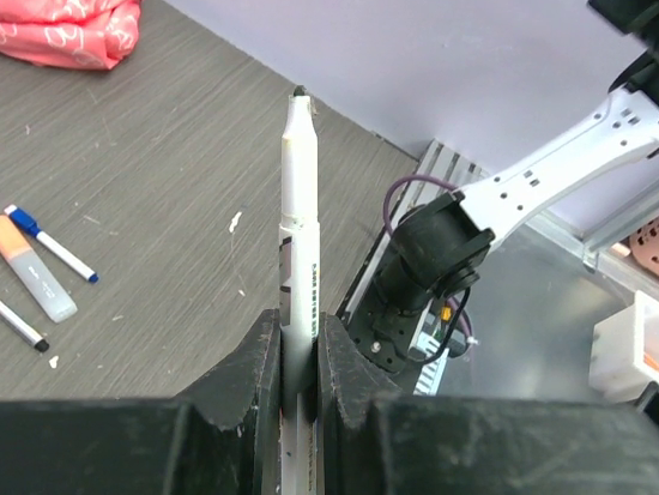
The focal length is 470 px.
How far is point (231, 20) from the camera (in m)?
0.717
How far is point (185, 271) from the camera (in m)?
0.483
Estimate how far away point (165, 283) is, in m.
0.469
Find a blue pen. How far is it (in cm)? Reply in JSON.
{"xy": [20, 218], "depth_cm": 44.0}
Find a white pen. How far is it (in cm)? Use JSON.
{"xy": [300, 230], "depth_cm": 10.9}
